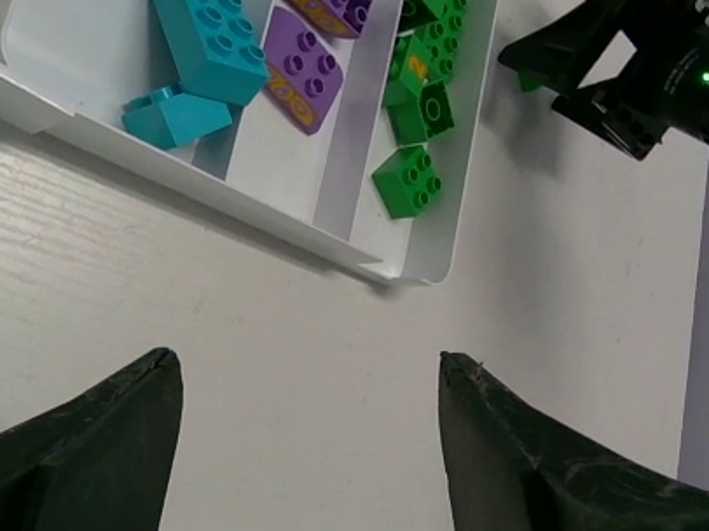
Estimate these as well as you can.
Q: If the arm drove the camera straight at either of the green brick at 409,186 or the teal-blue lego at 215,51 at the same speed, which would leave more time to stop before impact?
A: the green brick
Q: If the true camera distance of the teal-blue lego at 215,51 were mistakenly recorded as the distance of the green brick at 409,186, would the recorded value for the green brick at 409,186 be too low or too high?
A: too low
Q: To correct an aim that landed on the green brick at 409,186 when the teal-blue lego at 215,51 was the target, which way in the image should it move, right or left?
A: left
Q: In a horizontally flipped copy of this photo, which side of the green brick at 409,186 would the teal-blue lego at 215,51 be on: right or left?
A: right
